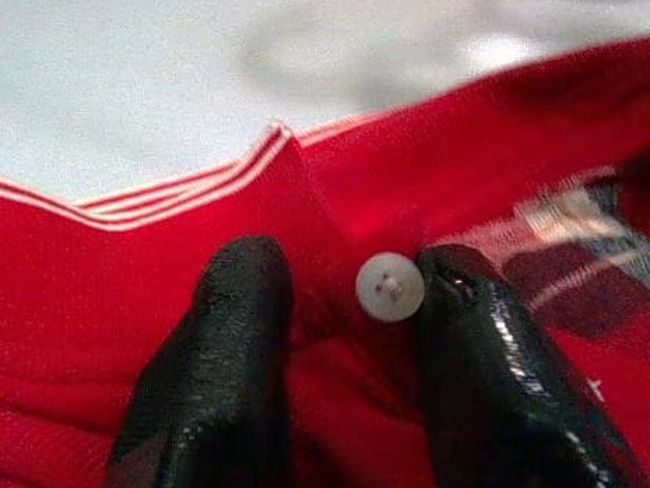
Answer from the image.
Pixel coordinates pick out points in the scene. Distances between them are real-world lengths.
[request] What is the distance between point (x=629, y=20) and point (x=31, y=165), measured point to point?
[reply] 23.8 cm.
[request] Locate the red fabric with one point. Not visible? Then just say unknown.
[reply] (x=11, y=311)
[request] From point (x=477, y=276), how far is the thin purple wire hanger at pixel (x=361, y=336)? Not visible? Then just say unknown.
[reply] unknown
[request] From this vantage point, how far off is point (x=531, y=269)?
[reply] 11.2 cm.
